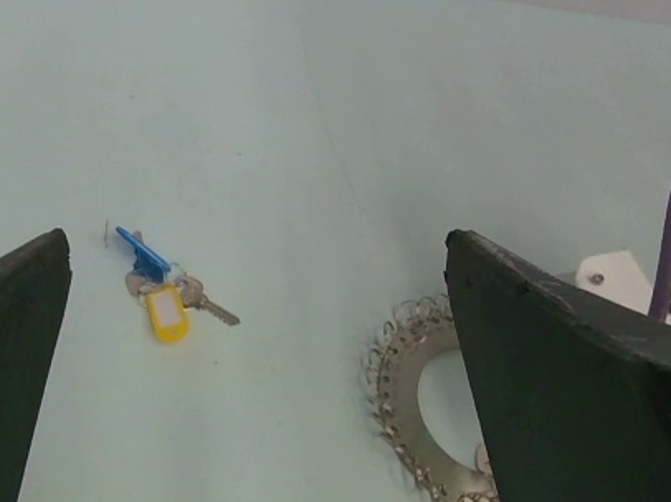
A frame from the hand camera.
In the photo, does the yellow key appear to the left of the hand? Return a boolean.
true
how far ahead along the gripper direction is the yellow key
[inches] No need to be exact. Digits only.
5
